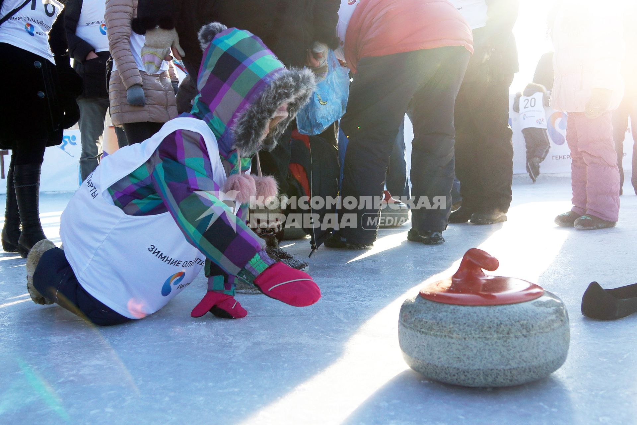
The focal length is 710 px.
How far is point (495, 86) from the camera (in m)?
3.290
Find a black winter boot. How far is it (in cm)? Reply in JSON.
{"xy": [28, 206], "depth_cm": 271.1}
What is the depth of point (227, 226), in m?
1.680
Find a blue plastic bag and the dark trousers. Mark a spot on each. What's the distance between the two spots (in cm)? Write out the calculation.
Blue plastic bag: pixel (326, 100), depth: about 262.4 cm
Dark trousers: pixel (382, 130), depth: about 268.9 cm
Difference in the image plane: about 23.5 cm
Depth difference = 268.9 - 262.4 = 6.5 cm
Distance = sqrt(difference in the image plane^2 + depth difference^2) = sqrt(23.5^2 + 6.5^2) = 24.4 cm
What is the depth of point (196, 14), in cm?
232.3
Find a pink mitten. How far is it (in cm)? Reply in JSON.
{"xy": [288, 285], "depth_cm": 159.6}
